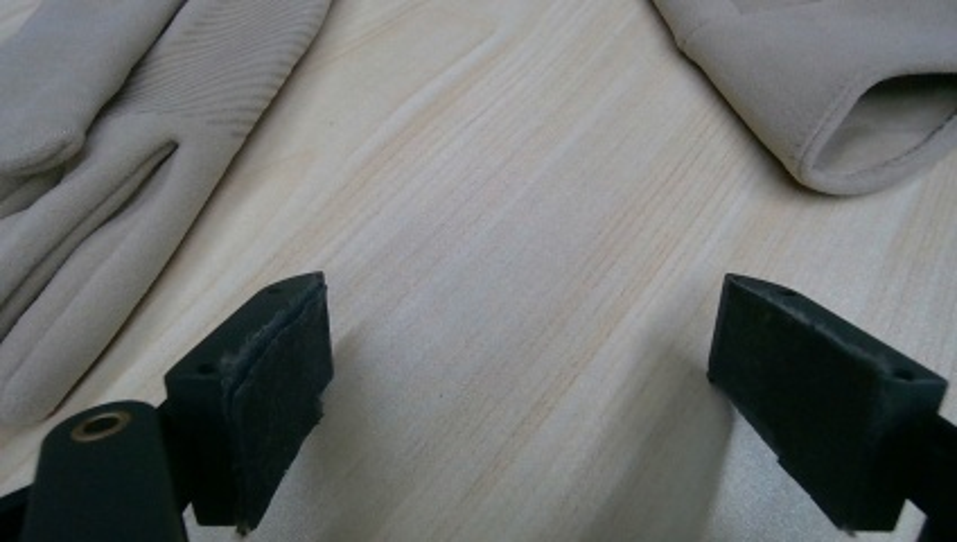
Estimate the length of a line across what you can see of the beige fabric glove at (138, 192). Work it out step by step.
Actual size ≈ 2.9 cm
Endpoints: (81, 151), (185, 227)
Size in pixels = √((185 - 81)² + (227 - 151)²) = 129 px
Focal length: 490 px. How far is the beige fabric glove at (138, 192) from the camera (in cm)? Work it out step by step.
Distance = focal length × actual size / size in pixels = 490 × 2.9 / 129 = 11.0 cm
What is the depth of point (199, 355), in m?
0.063
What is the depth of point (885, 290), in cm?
11.5
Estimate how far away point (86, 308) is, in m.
0.106
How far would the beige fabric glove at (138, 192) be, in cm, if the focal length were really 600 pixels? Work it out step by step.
Distance = focal length × actual size / size in pixels = 600 × 2.9 / 129 = 13.5 cm
